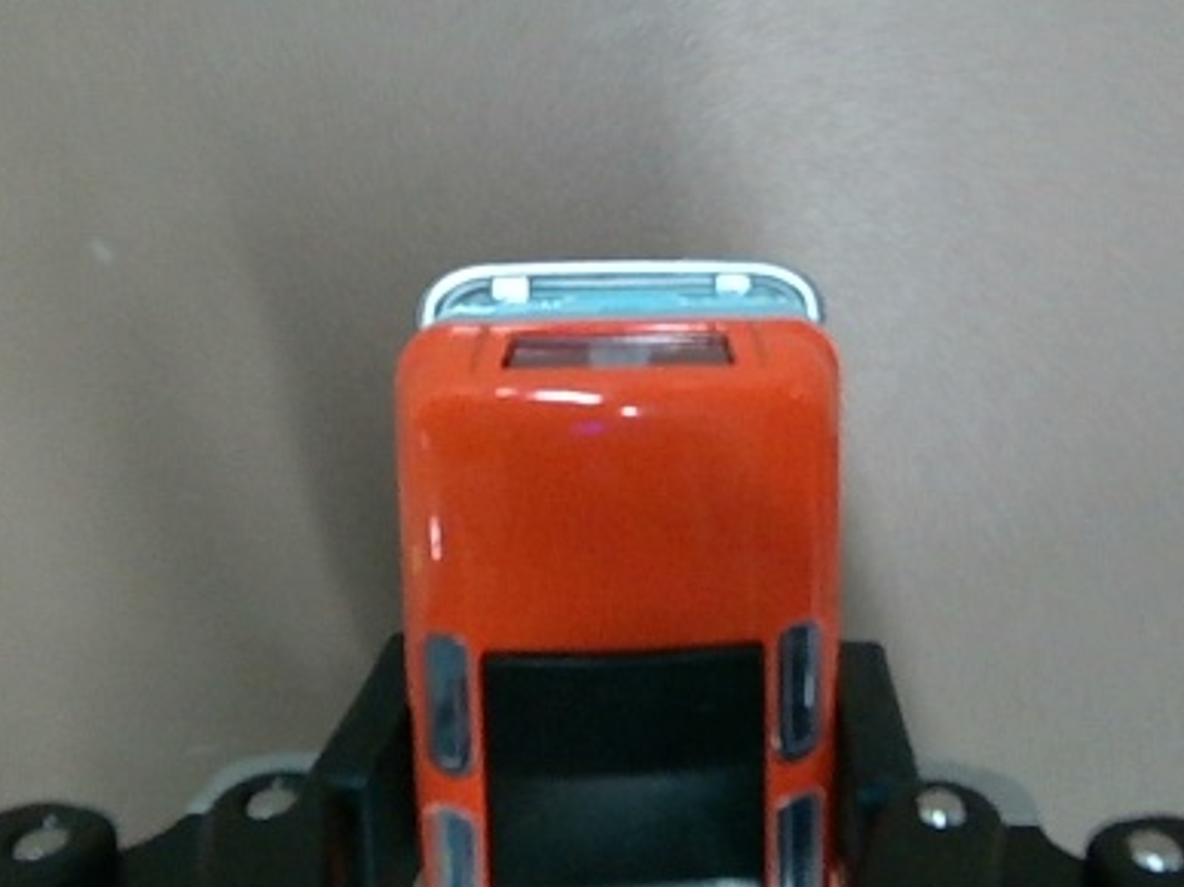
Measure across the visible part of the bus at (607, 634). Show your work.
Real size ≈ 4.4 cm
Edges: (408, 634), (836, 634)
Size in pixels = 836 - 408 = 428 px
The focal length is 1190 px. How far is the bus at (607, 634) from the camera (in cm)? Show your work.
Depth = focal length * real size / size in pixels = 1190 * 4.4 / 428 = 12.2 cm
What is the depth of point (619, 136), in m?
0.199
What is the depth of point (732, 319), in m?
0.128
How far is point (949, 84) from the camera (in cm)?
20.3
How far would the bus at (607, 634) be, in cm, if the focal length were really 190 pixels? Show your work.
Depth = focal length * real size / size in pixels = 190 * 4.4 / 428 = 2.0 cm
